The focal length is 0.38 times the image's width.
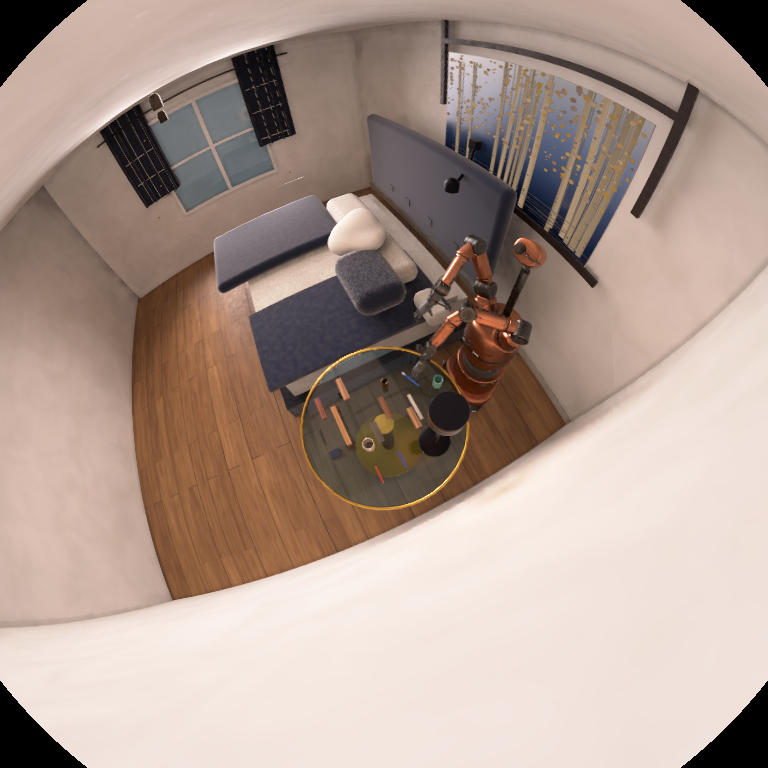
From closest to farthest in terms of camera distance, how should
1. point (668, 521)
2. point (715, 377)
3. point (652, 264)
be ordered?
point (668, 521), point (715, 377), point (652, 264)

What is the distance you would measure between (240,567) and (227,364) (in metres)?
2.069

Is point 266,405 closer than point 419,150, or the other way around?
point 419,150

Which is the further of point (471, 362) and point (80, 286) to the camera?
point (80, 286)

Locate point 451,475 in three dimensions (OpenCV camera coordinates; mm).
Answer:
(394, 534, 1621)

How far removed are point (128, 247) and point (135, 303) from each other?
40.07 inches

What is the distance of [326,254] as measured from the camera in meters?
2.548

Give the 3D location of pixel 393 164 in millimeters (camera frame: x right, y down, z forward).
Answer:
(92, -2137, 2290)

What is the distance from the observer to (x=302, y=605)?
631 millimetres

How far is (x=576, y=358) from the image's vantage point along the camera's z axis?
1.943 metres

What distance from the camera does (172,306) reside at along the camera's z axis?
3.334m

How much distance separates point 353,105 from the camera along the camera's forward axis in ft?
8.743

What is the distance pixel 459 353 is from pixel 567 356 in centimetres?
91.8

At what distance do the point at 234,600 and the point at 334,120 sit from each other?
16.375 ft

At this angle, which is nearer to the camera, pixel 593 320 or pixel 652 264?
pixel 652 264

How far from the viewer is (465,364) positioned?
2114mm

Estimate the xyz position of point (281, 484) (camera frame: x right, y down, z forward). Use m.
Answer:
(-0.893, 0.876, 2.340)

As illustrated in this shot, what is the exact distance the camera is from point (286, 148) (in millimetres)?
2893

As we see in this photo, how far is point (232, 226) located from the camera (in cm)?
354.2

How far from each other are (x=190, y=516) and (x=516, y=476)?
284.7 centimetres

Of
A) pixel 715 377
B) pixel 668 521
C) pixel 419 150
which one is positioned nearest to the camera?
pixel 668 521

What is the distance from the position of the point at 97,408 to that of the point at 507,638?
3763 millimetres

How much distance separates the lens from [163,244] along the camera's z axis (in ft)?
10.155
